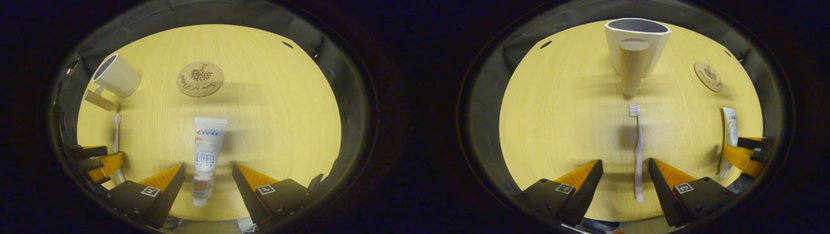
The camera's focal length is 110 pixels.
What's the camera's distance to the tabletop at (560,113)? ~7.8 inches
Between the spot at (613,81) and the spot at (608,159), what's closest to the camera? The spot at (608,159)
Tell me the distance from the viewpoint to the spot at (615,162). ~6.9 inches
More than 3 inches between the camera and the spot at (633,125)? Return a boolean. True
